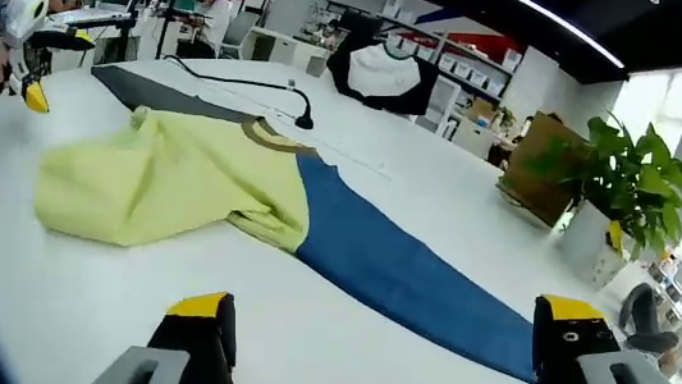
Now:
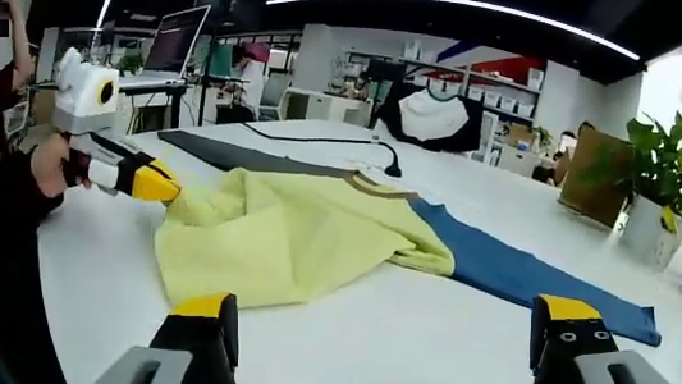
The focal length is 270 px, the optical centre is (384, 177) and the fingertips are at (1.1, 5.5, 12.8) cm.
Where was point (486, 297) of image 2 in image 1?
[324, 283]
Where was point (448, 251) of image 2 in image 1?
[305, 222]
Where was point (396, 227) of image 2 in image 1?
[250, 184]
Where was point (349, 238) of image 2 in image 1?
[197, 187]
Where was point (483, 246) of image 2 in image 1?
[361, 223]
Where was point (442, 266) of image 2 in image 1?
[284, 238]
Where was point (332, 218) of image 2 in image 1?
[188, 163]
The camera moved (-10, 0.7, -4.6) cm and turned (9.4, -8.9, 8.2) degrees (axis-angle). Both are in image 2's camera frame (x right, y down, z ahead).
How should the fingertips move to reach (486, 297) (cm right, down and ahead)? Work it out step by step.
In image 1: (324, 283)
Lens distortion: too large to triangulate
Depth by eye ≈ 23.4 cm
Right of the camera ≈ 10.1 cm
Down from the camera ≈ 11.9 cm
From the fingertips = (right, down, depth) − fingertips = (10.1, 11.9, 23.4) − (1.1, 5.5, 12.8) = (9.0, 6.4, 10.6) cm
If I closed now, would that point be between the fingertips? no
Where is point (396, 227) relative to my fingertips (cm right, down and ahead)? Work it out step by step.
In image 1: (250, 184)
Lens distortion: too large to triangulate
Depth by eye ≈ 30.5 cm
Right of the camera = (x − centre x) × depth ÷ focal length = (396 − 384) × 30.5 ÷ 270 = 1.4 cm
Down from the camera = (y − centre y) × depth ÷ focal length = (227 − 177) × 30.5 ÷ 270 = 5.6 cm
From the fingertips = (right, down, depth) − fingertips = (1.4, 5.6, 30.5) − (1.1, 5.5, 12.8) = (0.3, 0.1, 17.7) cm
If I closed now, would that point be between the fingertips? no
